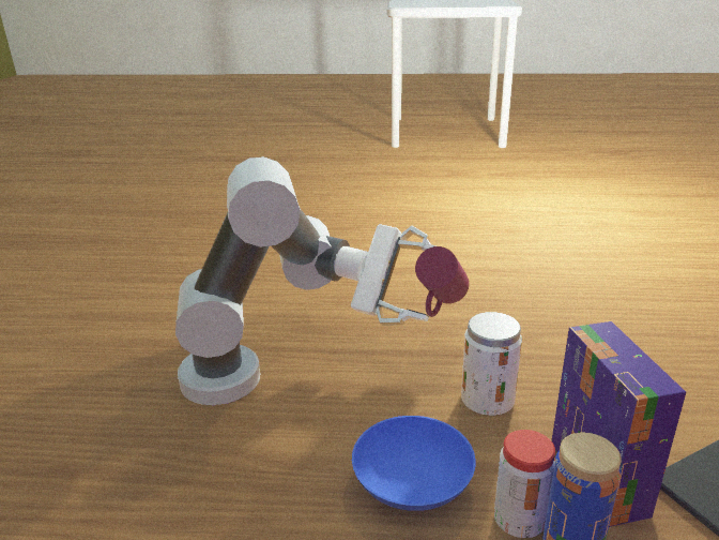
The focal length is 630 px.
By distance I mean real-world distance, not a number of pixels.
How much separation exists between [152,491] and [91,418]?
20.5 centimetres

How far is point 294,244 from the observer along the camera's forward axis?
40.29 inches

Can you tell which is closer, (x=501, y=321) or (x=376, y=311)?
(x=501, y=321)

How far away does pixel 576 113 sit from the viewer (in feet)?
8.624

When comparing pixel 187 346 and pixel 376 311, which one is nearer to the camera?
pixel 187 346

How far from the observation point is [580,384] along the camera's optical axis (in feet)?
2.648

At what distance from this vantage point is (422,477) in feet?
2.813

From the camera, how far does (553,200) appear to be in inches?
69.10

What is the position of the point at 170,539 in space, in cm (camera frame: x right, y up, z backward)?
(-23.4, -33.4, -78.5)

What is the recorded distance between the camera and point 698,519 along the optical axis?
2.569 ft

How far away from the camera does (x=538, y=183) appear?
188.0 cm

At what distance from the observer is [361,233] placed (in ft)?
5.218

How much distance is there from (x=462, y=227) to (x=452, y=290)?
0.595 metres

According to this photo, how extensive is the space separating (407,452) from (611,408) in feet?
0.967

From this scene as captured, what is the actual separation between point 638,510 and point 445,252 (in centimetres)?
45.7

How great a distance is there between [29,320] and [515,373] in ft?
3.080

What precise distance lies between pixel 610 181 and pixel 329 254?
45.26 inches

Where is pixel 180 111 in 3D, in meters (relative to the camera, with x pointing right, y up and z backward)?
(-0.785, 0.692, -2.778)

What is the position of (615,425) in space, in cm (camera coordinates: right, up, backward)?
(30.3, -18.4, -73.6)

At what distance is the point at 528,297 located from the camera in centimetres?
128.7
